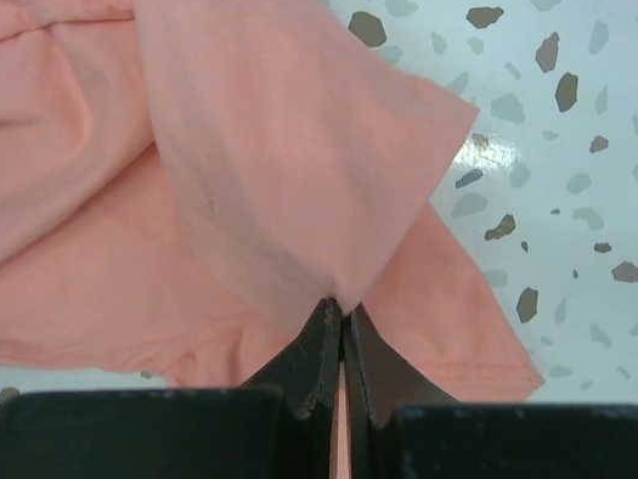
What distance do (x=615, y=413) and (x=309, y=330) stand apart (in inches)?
3.37

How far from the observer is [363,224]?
15.8cm

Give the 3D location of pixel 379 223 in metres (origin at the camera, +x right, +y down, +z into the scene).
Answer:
(0.020, -0.005, 0.158)

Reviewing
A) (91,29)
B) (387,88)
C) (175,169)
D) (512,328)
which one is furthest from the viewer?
(512,328)

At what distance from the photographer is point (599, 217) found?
26.0 centimetres

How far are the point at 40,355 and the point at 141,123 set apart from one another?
13.9 centimetres

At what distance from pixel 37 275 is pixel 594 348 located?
316 millimetres

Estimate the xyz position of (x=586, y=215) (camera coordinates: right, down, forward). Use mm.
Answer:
(150, -13, 260)

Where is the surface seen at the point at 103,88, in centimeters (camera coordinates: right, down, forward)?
(-10.7, -7.5, 24.4)

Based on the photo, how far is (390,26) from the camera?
9.84 inches

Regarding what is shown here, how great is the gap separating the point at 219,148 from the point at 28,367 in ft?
0.60

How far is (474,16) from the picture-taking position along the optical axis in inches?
9.79

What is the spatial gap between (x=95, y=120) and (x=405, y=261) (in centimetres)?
17.4

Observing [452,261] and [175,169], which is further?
[452,261]

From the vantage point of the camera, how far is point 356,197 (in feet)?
0.53

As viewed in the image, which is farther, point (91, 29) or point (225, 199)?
point (91, 29)

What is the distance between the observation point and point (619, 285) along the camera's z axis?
0.26 m

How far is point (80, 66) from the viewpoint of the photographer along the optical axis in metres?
0.24

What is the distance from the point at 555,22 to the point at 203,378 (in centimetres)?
27.0

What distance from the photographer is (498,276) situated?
0.26m

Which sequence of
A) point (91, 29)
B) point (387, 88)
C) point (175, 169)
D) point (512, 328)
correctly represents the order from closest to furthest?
point (387, 88), point (175, 169), point (91, 29), point (512, 328)

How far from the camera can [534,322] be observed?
10.50 inches

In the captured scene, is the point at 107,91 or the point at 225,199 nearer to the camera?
the point at 225,199
